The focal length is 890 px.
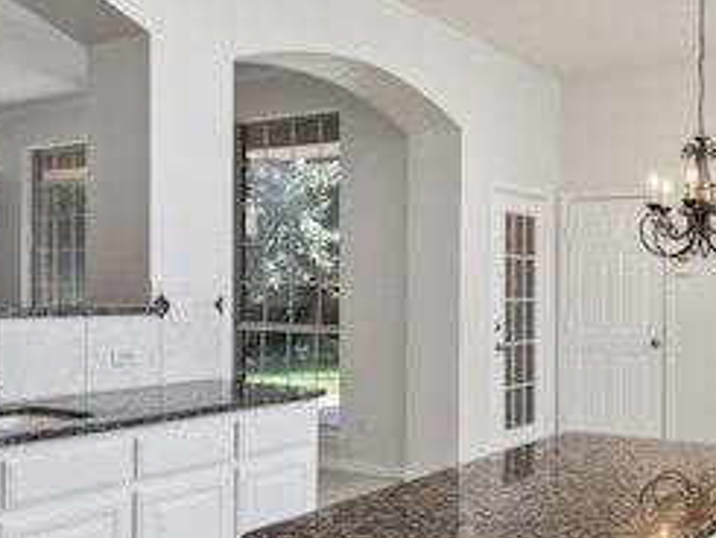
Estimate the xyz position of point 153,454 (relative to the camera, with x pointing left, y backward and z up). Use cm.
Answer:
(62, -297, -59)

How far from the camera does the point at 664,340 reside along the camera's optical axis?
19.5ft

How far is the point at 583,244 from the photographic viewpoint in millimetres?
6361

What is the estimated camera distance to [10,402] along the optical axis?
10.4 feet

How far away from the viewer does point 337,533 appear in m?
1.46

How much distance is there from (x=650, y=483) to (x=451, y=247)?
12.7 feet

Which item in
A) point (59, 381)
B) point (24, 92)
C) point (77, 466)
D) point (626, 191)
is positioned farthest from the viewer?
point (24, 92)

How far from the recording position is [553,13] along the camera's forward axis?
505 centimetres

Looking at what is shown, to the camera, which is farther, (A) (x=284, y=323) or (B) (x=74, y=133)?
(B) (x=74, y=133)

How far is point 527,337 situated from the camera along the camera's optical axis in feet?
20.5

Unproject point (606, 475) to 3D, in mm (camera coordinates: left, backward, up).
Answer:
(-540, -1837, -446)

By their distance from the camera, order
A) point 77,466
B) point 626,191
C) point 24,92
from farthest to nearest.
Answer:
point 24,92, point 626,191, point 77,466

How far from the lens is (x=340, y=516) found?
5.14 feet

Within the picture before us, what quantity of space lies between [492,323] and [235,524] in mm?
2883

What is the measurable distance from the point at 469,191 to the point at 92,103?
98.0 inches

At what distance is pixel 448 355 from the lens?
559 cm

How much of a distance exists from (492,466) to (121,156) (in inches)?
91.0

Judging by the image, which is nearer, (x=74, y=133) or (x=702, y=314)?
(x=702, y=314)

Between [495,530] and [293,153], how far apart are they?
17.7 ft

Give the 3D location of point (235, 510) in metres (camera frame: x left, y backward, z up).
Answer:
(0.40, -3.22, -0.85)

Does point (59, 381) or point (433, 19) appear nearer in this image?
point (59, 381)

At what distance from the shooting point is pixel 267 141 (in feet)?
22.4

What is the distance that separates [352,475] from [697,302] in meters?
2.65
